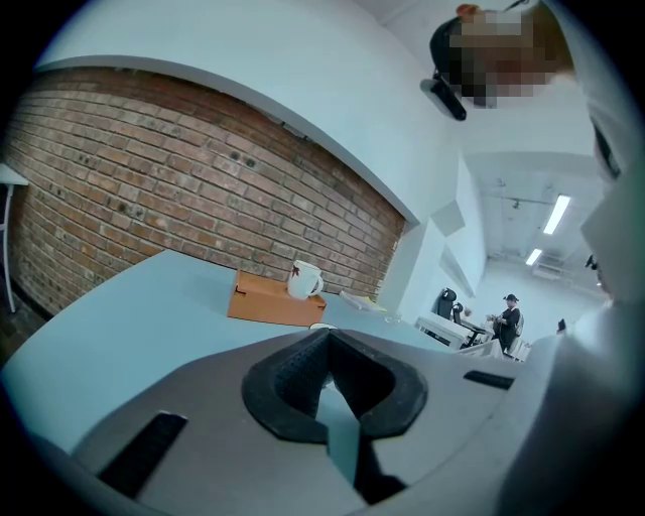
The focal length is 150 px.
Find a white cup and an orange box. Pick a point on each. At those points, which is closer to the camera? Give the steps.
White cup: pixel (304, 280), depth ~ 37.4 cm
Orange box: pixel (275, 301), depth ~ 33.1 cm
Compare the depths: 33.1 < 37.4
Closer to the camera: orange box
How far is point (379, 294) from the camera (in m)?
1.07
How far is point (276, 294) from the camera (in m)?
0.34
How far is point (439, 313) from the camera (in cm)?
173.6
